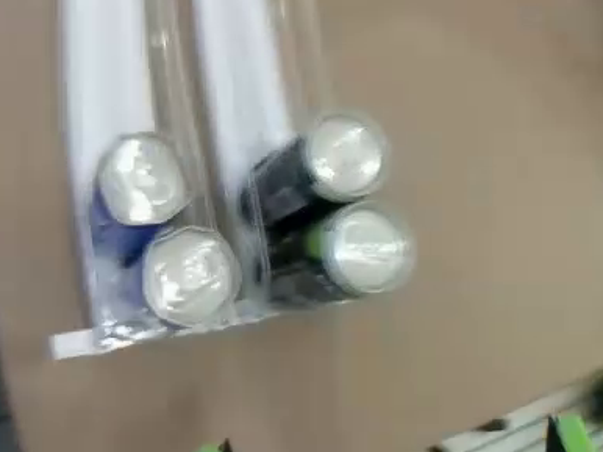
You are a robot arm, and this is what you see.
Question: A crop window is centered on the dark can at (355,255). To re-center it on the blue can at (139,186), which way should it slide, right or left?
(1) right
(2) left
Answer: (2) left

Question: In the picture, if the dark can at (355,255) slid a little to the right, would the sideways gap between the dark can at (355,255) and the blue can at (139,186) widen?
(1) no
(2) yes
Answer: (2) yes

